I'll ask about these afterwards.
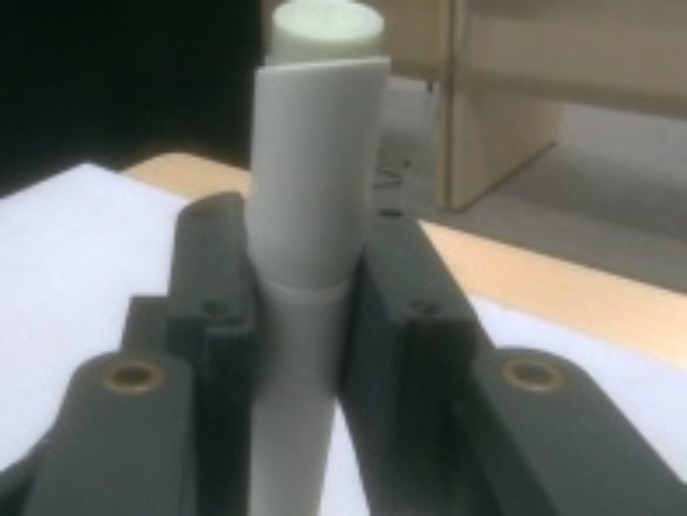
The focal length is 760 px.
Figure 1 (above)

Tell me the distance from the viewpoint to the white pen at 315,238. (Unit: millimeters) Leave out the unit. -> 83
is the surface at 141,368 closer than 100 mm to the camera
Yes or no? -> Yes
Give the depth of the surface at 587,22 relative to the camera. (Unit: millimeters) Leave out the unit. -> 1595
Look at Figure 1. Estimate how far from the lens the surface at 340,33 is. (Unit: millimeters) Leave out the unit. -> 75
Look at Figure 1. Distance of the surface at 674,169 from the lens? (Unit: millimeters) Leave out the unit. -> 2240
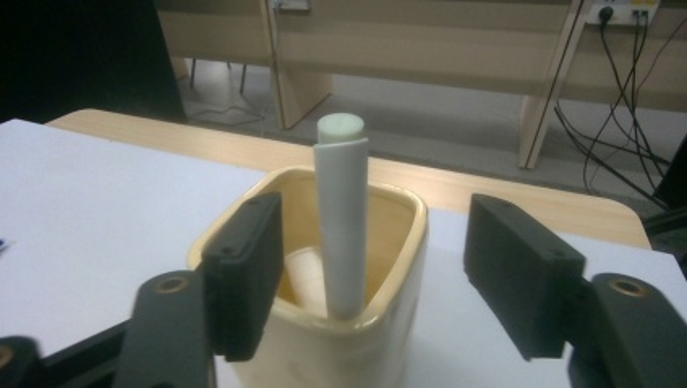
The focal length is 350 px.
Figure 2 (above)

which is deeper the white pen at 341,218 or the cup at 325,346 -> cup
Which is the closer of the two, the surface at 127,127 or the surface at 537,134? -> surface at 127,127
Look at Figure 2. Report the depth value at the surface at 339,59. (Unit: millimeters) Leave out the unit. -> 1599
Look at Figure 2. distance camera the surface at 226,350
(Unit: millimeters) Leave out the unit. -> 70
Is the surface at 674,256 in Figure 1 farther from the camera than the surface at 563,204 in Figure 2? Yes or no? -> Yes
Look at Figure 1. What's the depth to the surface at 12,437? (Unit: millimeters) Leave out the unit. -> 352
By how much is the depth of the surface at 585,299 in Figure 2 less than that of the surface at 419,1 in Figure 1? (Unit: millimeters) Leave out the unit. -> 1657
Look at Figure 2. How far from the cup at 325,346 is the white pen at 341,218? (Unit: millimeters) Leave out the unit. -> 60
